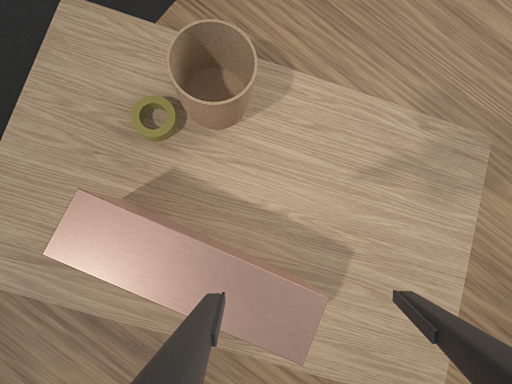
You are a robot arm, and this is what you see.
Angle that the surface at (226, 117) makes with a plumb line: 2°
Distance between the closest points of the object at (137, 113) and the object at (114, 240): 8 cm
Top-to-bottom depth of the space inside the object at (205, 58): 8 cm
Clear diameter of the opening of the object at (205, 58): 8 cm
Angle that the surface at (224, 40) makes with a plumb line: 1°
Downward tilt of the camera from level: 82°
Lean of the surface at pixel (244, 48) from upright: 0°
